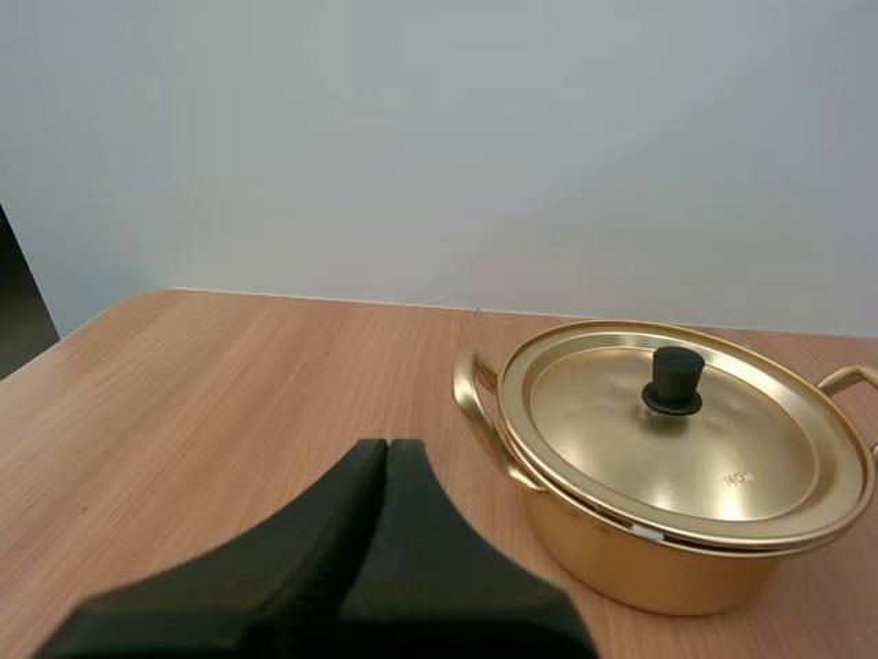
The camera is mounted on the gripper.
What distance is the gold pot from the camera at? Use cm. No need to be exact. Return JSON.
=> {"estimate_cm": 23}
